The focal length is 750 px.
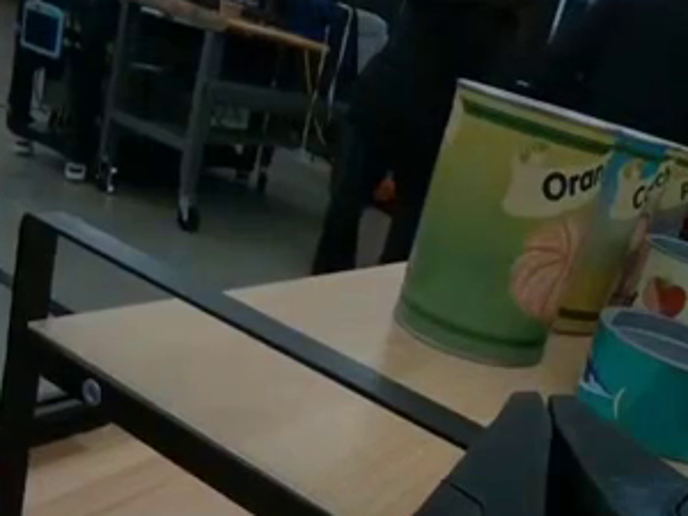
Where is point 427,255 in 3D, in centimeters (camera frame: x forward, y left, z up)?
(29.2, -3.4, 0.1)

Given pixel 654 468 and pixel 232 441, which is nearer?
pixel 654 468

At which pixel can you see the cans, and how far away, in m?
(510, 221), 0.270 m

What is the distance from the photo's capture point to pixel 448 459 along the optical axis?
7.93 inches

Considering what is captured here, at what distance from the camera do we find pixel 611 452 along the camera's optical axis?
7.9cm

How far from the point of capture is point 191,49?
13.076 ft

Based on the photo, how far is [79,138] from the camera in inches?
164.84

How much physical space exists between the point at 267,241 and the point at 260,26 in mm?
1050

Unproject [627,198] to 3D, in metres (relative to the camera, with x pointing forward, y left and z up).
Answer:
(0.322, -0.128, 0.028)

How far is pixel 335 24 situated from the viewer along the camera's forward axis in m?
4.344

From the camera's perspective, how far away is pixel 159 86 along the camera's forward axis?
409.8cm

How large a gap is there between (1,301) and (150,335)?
2672mm

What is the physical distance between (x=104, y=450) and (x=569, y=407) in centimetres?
37.2

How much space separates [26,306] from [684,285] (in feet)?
0.763

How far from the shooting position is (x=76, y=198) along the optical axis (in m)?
3.937

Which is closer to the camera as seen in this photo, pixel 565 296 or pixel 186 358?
pixel 186 358

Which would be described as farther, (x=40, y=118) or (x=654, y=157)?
(x=40, y=118)

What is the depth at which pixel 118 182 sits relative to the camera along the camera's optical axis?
13.797ft
